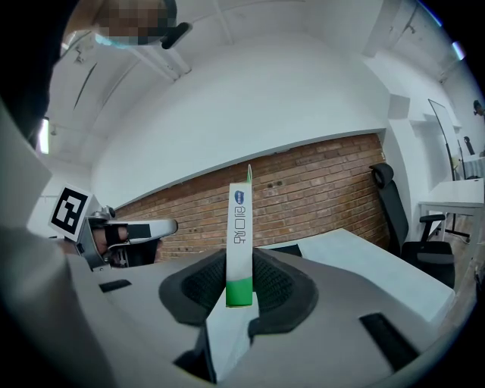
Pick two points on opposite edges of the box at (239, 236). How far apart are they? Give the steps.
Actual span ~ 2.2 cm
Edges: (227, 236), (251, 236)
Apparent span = 251 - 227 = 24 px
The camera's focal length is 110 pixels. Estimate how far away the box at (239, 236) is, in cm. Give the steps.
Distance = focal length * actual span / apparent span = 110 * 2.2 / 24 = 10.1 cm
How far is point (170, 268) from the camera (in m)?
0.061
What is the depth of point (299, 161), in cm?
77.2
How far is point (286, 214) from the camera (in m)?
0.790
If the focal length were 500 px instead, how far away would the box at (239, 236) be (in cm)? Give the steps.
Distance = focal length * actual span / apparent span = 500 * 2.2 / 24 = 45.8 cm
